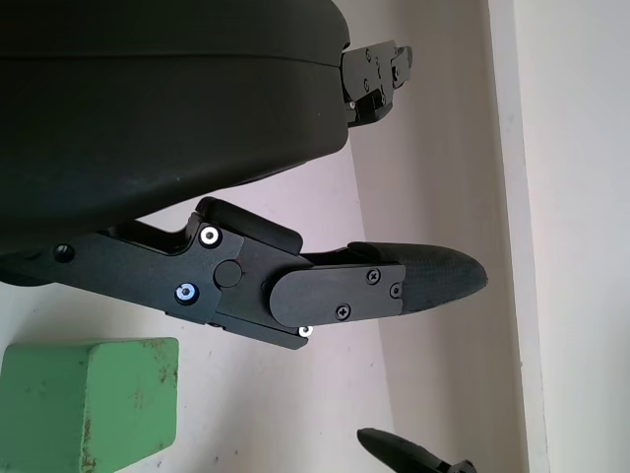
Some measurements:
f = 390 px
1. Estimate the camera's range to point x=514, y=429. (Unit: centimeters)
It's about 56.4 centimeters away.
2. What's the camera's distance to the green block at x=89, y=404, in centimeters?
12.9 centimeters from the camera.
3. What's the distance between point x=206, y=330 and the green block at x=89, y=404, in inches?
~4.7 inches
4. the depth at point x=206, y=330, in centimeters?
Somewhere near 24.9 centimeters.
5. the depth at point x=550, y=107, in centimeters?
I'd say 43.5 centimeters.
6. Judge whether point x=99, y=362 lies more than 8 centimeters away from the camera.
Yes.
